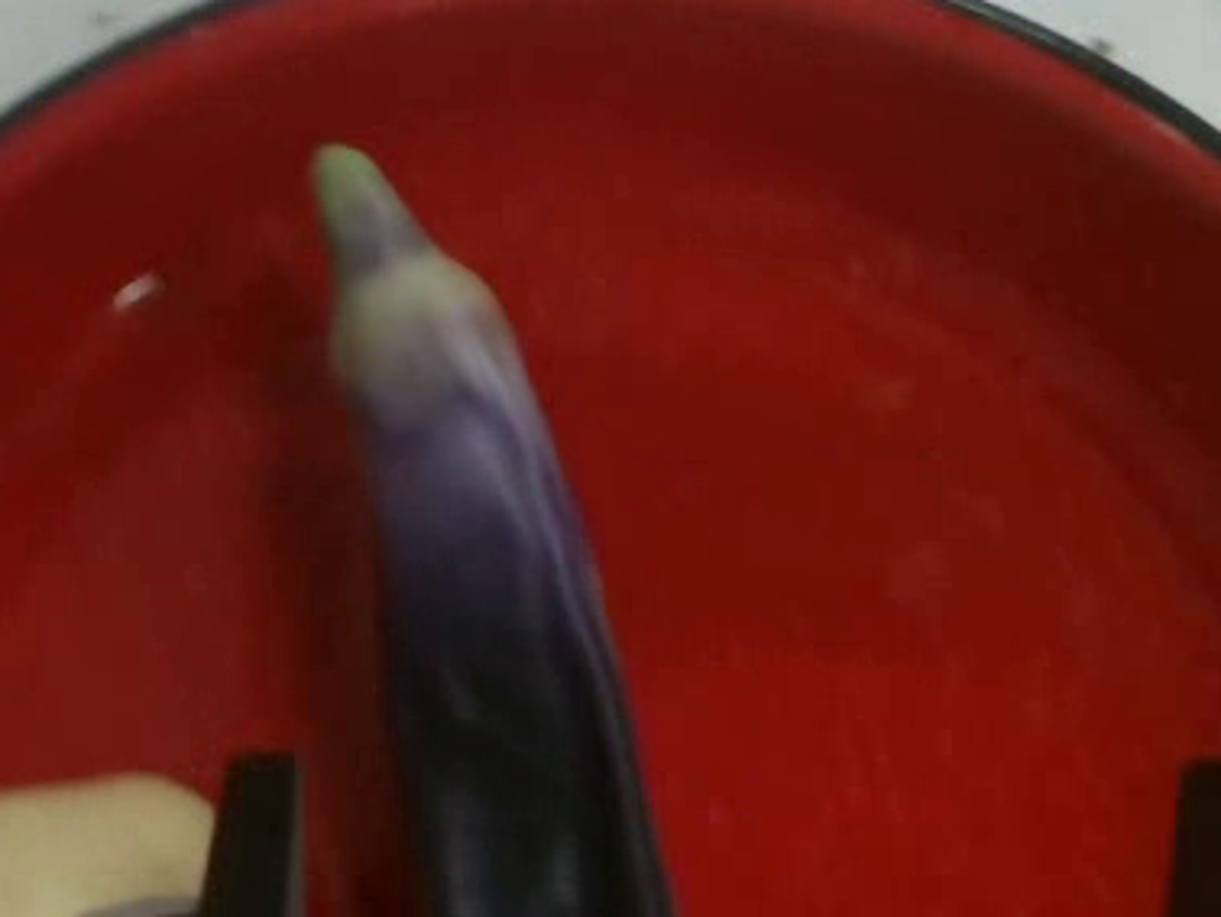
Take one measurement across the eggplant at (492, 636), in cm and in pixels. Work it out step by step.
Physical span ≈ 2.9 cm
Edge pixels: (384, 663), (604, 610)
Apparent span = √((604 - 384)² + (663 - 610)²) = 226 px
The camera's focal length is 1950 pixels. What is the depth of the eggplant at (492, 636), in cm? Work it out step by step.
Distance = focal length × physical span / apparent span = 1950 × 2.9 / 226 = 25.0 cm
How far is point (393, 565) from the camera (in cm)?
25.2
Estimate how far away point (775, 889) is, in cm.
25.9
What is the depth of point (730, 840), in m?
0.260
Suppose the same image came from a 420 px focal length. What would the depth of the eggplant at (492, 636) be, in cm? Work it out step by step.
Distance = focal length × physical span / apparent span = 420 × 2.9 / 226 = 5.4 cm
